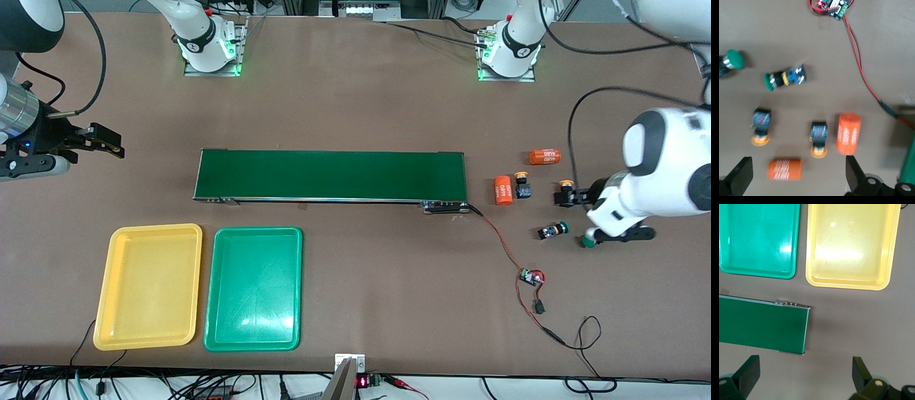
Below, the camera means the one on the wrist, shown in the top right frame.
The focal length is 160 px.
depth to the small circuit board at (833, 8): 26.8 cm
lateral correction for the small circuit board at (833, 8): 5.1 cm to the right
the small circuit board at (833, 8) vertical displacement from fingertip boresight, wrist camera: 20.9 cm up
